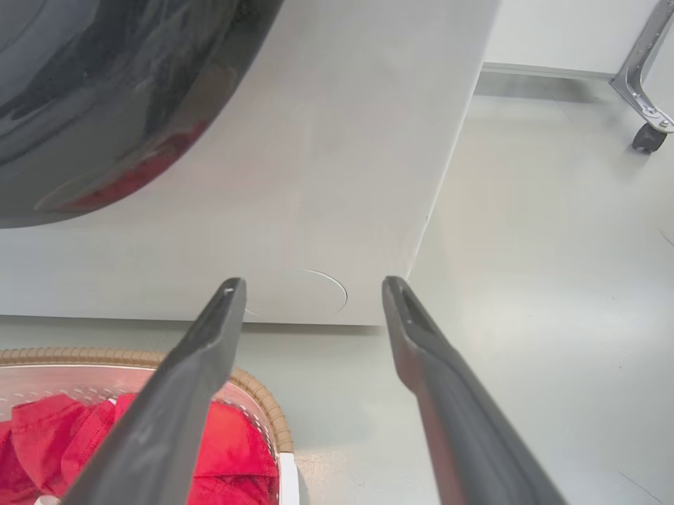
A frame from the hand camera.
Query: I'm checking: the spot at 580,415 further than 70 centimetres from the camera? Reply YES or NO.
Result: NO
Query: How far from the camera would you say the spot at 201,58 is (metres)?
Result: 0.132 metres
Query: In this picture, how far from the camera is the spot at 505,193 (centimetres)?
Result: 51.6 centimetres
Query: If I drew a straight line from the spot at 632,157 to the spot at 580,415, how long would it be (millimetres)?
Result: 481 millimetres
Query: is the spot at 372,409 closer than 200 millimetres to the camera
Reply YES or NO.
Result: NO
